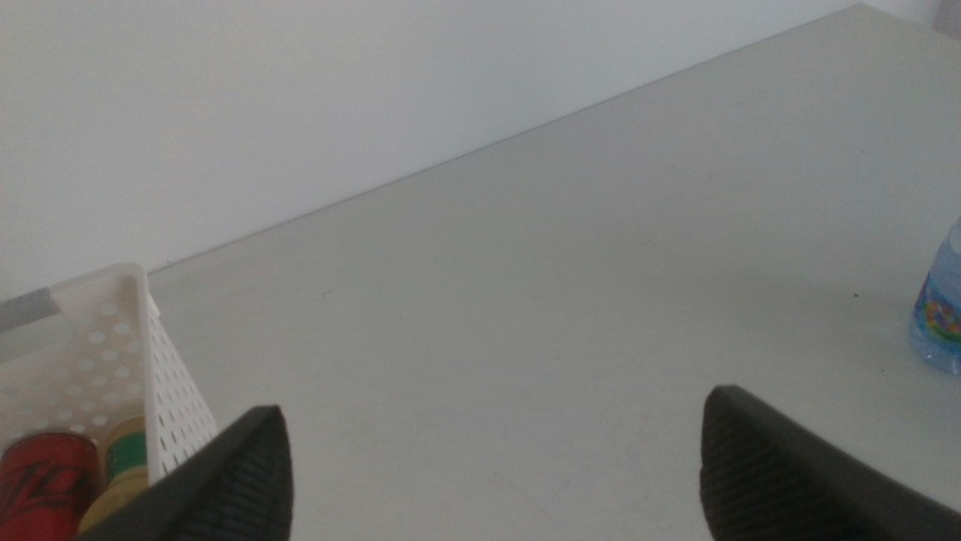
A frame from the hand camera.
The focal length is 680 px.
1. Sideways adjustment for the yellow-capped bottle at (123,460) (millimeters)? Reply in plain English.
It comes to 216 millimeters left.
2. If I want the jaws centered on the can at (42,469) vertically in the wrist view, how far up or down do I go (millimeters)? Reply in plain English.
183 millimeters down in the tool frame.
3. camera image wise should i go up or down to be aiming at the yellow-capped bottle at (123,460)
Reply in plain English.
Shift down.
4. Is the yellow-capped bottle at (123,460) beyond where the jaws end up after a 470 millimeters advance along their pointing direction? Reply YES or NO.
NO
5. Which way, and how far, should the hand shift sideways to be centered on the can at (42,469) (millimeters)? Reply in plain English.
About 259 millimeters left.
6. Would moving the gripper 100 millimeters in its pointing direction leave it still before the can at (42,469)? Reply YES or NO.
YES
